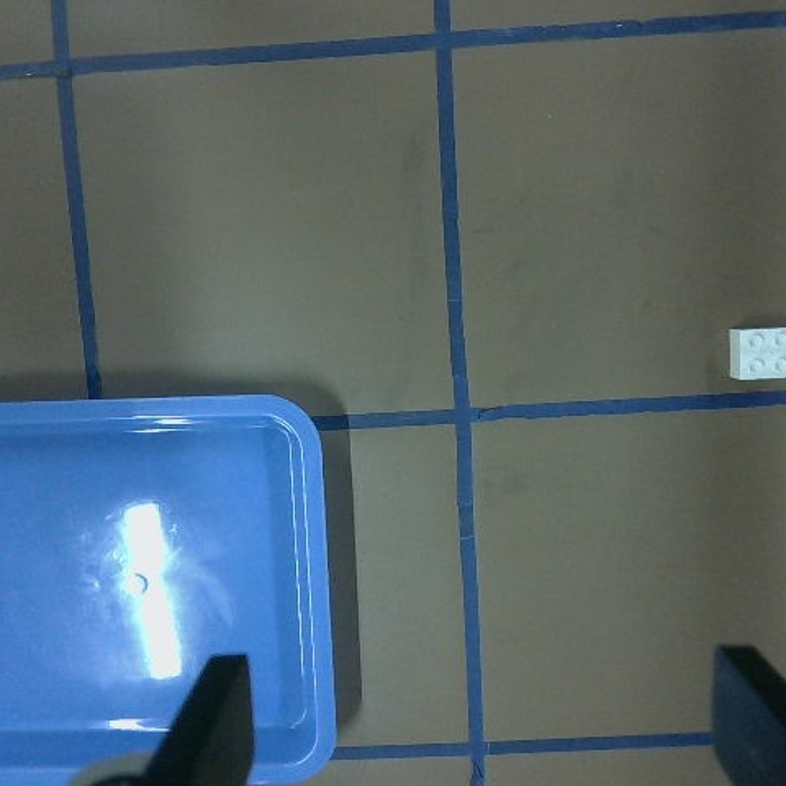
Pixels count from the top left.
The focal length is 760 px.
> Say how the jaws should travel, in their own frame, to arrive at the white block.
202 mm right / 48 mm up / 328 mm forward
